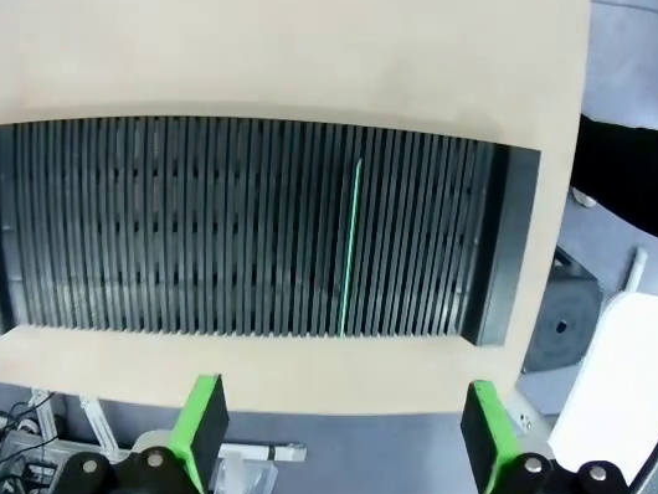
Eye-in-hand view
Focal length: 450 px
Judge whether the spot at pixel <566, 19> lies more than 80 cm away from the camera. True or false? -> False
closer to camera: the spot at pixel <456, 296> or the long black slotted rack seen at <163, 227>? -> The long black slotted rack seen at <163, 227>
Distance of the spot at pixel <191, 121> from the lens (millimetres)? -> 312 mm
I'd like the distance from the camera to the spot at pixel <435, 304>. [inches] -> 15.1 in
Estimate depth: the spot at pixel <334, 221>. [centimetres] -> 35.3 cm
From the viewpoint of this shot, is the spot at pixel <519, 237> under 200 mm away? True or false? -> False
